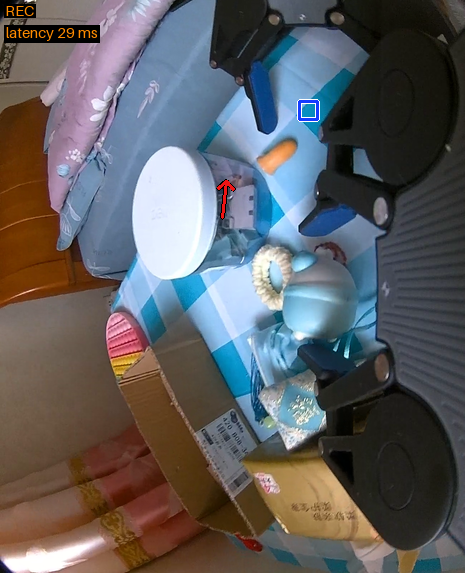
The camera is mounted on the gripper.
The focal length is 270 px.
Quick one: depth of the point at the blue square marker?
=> approximately 15.6 cm
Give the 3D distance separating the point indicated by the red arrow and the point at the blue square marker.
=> approximately 8.2 cm
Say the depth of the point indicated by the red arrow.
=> approximately 16.5 cm
